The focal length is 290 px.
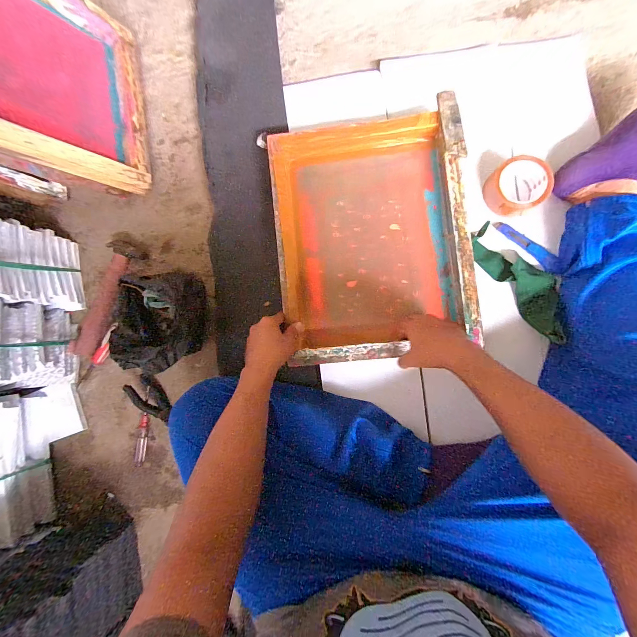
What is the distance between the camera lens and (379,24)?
62.2 centimetres

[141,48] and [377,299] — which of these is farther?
[141,48]

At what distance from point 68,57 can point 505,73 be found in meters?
0.884

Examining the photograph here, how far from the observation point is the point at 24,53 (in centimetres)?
53.5

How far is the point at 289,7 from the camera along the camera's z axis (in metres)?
0.640

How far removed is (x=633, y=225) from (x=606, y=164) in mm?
130

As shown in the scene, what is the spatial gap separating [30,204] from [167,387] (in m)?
0.474

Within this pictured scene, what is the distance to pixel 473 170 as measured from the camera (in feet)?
1.975

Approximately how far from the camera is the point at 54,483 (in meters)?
0.622

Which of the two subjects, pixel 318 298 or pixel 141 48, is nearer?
pixel 318 298

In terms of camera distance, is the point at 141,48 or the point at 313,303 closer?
the point at 313,303

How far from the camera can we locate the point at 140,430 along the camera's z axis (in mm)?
611

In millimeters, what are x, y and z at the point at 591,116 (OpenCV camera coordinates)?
(513, -380, 546)

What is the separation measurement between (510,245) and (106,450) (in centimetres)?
95.4

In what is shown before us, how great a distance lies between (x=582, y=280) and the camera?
495 mm

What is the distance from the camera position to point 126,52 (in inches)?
24.57

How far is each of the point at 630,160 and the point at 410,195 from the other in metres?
0.354

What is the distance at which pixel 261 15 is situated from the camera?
0.639 m

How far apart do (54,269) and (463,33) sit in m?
1.010

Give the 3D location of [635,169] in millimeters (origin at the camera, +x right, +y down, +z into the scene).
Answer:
(533, -251, 489)

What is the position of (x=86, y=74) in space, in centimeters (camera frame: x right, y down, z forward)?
(-49.0, -51.4, 61.3)
